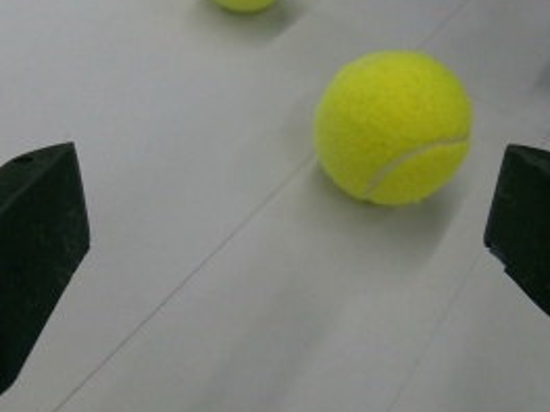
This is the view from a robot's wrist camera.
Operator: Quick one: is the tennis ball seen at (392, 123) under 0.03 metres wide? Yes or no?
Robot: No.
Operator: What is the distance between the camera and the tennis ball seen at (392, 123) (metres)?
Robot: 0.171 metres.
